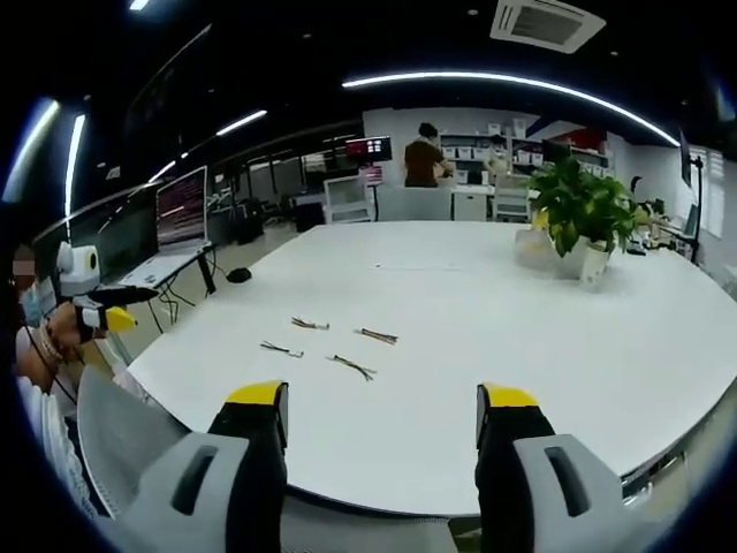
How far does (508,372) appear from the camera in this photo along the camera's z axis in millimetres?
307

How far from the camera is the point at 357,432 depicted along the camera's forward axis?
25.4 centimetres

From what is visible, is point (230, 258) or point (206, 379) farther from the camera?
point (230, 258)

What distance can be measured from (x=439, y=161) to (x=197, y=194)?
2.344 m

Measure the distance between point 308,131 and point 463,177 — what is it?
12.119ft

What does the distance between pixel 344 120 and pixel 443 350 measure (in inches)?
230.06

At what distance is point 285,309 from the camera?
0.533 meters

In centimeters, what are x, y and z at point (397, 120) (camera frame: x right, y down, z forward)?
(47.8, -371.5, 476.8)

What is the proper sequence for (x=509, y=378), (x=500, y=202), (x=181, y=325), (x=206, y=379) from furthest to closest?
(x=500, y=202)
(x=181, y=325)
(x=206, y=379)
(x=509, y=378)

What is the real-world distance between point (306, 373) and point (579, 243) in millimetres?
675

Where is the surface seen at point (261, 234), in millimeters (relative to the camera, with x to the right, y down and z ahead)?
(-2474, -991, 4764)

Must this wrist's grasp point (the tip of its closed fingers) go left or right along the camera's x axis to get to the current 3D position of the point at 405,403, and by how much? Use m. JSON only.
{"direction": "right", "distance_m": 0.026}

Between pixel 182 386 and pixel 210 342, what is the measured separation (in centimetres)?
13.4

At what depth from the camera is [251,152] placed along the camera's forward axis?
471.7 centimetres

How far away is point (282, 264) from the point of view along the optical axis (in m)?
0.819

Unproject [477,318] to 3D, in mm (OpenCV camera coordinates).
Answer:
(192, 73, 437)

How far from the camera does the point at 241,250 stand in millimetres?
3941

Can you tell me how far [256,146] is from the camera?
183.95 inches

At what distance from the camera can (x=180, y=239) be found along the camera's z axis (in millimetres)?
618

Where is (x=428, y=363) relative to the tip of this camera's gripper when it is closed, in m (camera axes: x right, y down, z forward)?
(0.067, 0.071, 0.224)

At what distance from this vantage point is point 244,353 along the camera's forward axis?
39.7cm

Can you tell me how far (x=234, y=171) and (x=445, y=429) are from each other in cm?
634.2

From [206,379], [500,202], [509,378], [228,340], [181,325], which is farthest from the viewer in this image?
[500,202]

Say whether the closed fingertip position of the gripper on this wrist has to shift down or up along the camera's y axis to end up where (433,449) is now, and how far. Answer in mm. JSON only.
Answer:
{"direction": "down", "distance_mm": 136}

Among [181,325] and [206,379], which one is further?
[181,325]

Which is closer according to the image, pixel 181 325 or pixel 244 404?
pixel 244 404

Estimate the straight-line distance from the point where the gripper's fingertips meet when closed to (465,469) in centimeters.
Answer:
18.1
